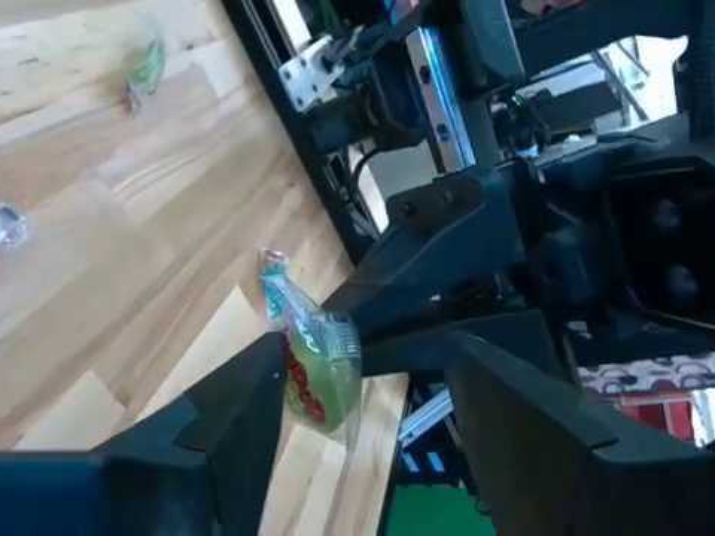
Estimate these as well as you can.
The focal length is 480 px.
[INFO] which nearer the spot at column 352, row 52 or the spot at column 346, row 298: The spot at column 346, row 298
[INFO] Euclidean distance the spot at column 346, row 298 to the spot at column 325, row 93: 487 mm
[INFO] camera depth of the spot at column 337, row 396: 117 mm
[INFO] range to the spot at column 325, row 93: 583 mm
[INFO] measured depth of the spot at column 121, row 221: 306 mm
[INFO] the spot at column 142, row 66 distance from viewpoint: 352 mm
